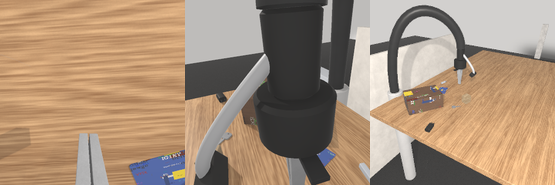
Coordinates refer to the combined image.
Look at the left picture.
Along the camera's viewing axis, the card at (x=184, y=167) is 19.2 centimeters out.
Measured from the camera, the point at (x=148, y=161) is 18.4 centimeters away.
In this image, the depth of the point at (x=120, y=28) is roughly 11.7 centimeters.
